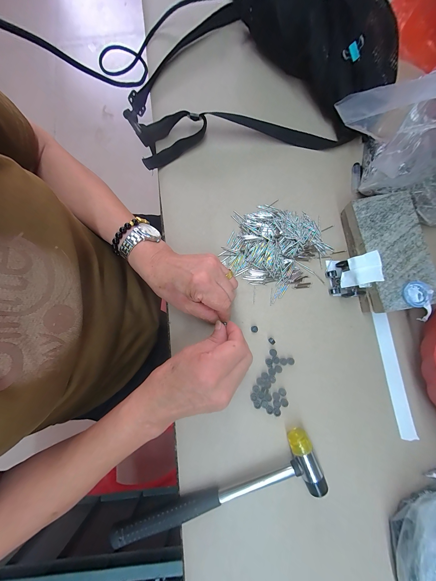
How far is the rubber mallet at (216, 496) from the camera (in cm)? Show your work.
Opposite edges: (110, 531), (324, 475)
Actual size ~ 25.4 cm
Apparent size = sqrt((324 - 110)**2 + (531 - 475)**2) = 221 px
Focal length ~ 210 px
Depth = focal length * actual size / apparent size = 210 * 25.4 / 221 = 24.1 cm
